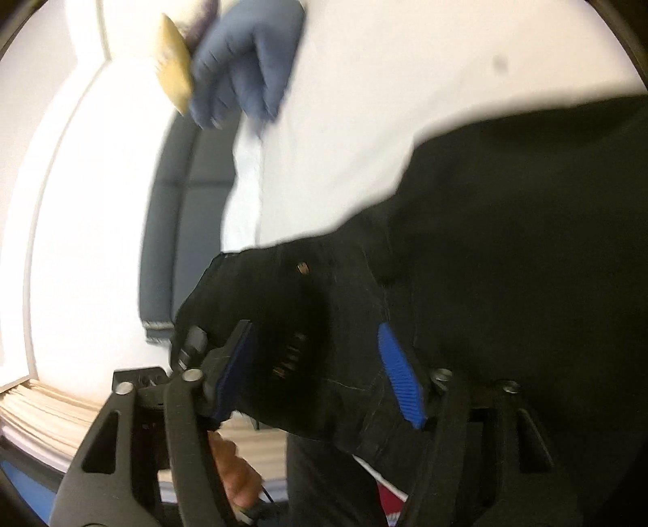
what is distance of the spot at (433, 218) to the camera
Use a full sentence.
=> As far as I can tell, the spot at (433, 218) is 14.3 cm from the camera.
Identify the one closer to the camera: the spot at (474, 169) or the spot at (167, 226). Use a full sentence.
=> Between the spot at (474, 169) and the spot at (167, 226), the one closer to the camera is the spot at (474, 169).
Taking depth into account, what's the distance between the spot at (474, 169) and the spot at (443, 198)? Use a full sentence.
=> The 3D distance between the spot at (474, 169) and the spot at (443, 198) comes to 2.8 cm.
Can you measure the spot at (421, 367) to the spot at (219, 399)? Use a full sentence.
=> distance from the spot at (421, 367) to the spot at (219, 399) is roughly 6.9 cm
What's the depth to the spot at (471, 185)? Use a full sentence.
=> The camera is separated from the spot at (471, 185) by 11.7 cm.
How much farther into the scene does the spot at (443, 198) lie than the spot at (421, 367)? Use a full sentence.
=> Relative to the spot at (421, 367), the spot at (443, 198) is further back by 5.6 cm.
